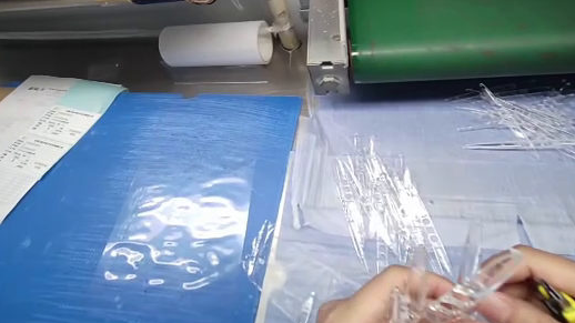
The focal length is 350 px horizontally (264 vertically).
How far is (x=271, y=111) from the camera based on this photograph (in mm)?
498

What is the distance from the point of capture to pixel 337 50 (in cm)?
33.7

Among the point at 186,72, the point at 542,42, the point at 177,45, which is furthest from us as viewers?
the point at 186,72

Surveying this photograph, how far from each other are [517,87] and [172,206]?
1.559 ft

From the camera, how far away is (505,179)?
39.9 centimetres

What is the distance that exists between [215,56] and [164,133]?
0.172 meters

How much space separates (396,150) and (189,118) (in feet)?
0.982

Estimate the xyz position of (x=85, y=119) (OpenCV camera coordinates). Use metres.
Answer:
(-0.329, -0.089, 0.562)

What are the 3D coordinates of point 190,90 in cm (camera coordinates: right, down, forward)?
(-15.7, -14.8, 54.4)

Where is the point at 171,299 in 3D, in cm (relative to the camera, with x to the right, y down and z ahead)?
(-11.8, 17.6, 42.2)

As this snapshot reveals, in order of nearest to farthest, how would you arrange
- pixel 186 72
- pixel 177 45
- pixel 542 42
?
pixel 542 42 < pixel 177 45 < pixel 186 72

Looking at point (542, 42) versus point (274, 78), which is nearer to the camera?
point (542, 42)

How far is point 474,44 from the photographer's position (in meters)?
0.317

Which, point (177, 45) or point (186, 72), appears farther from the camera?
point (186, 72)

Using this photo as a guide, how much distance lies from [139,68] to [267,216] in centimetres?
41.0

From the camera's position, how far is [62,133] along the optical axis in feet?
1.820

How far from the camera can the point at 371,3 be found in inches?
13.77

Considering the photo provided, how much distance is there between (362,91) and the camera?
0.477 meters

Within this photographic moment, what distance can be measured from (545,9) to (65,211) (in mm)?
639

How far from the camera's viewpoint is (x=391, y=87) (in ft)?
1.540

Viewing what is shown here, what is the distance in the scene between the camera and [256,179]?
0.456 meters

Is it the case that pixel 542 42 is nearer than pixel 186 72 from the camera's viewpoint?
Yes

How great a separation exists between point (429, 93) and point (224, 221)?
0.333 meters
